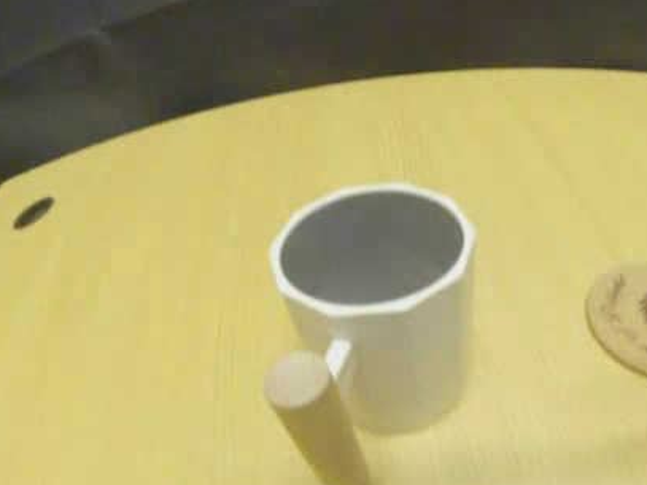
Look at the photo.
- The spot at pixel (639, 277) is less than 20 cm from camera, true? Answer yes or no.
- No.
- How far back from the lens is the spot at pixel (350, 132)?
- 51 cm.
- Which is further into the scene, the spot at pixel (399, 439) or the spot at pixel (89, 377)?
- The spot at pixel (89, 377).
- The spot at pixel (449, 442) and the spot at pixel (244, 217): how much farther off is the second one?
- 21 cm.
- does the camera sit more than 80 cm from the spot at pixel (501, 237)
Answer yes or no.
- No.
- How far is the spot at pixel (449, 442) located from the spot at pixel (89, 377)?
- 23 cm.
